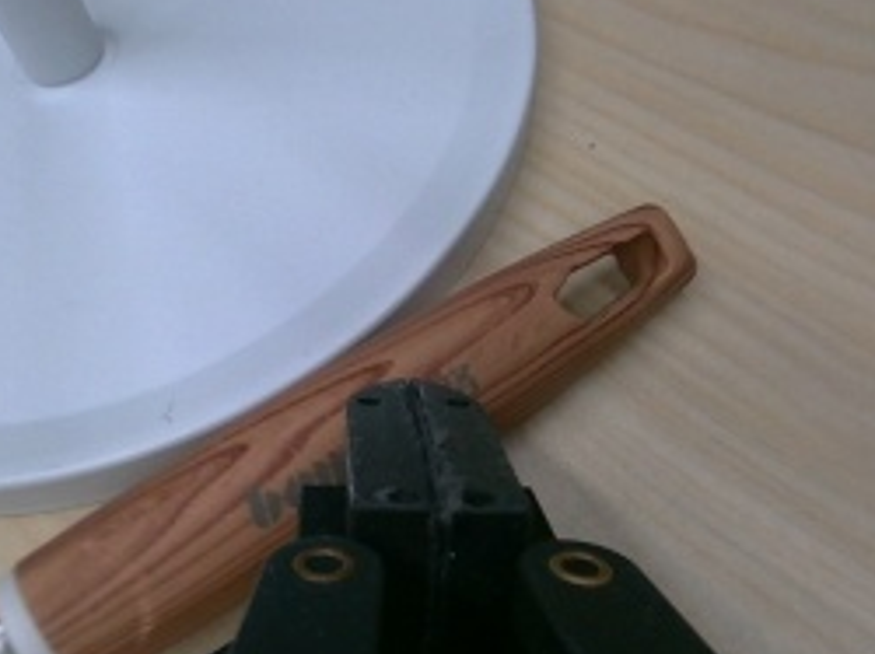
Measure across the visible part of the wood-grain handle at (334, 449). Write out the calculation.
True size ~ 12.3 cm
Edges: (36, 639), (677, 233)
Size in the image = sqrt((677 - 36)**2 + (639 - 233)**2) = 759 px
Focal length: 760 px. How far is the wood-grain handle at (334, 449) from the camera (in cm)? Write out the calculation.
Distance = focal length * true size / size in the image = 760 * 12.3 / 759 = 12.3 cm
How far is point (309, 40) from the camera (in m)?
0.165
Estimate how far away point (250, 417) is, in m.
0.117
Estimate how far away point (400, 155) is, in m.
0.147
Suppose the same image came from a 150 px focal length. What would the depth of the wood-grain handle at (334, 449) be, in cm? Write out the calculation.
Distance = focal length * true size / size in the image = 150 * 12.3 / 759 = 2.4 cm
